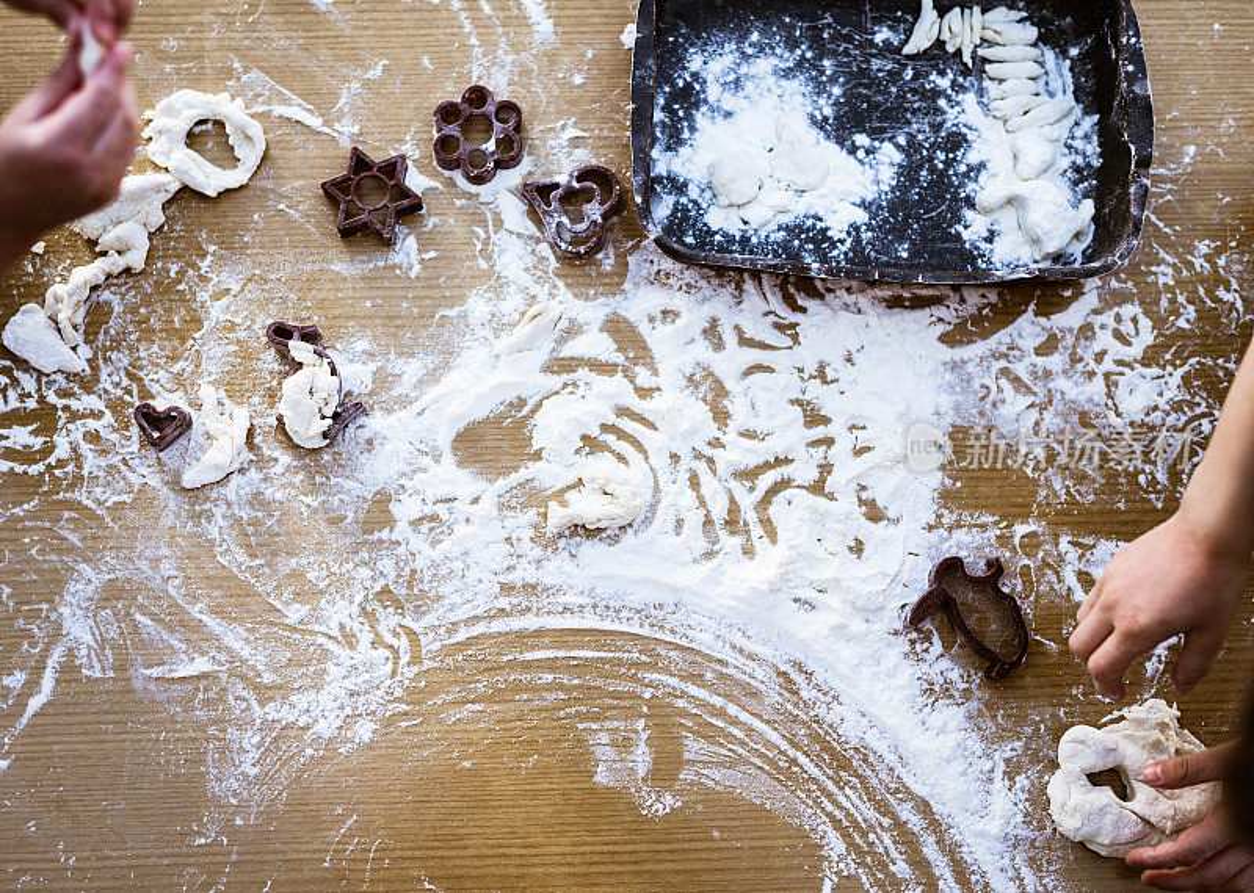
the dough piece at (1130, 762) est. width: 4 inches
the brown plastic cookie cutter at (947, 603) grip opening: 2 inches
length (the brown plastic cookie cutter at (947, 603)): 3 inches
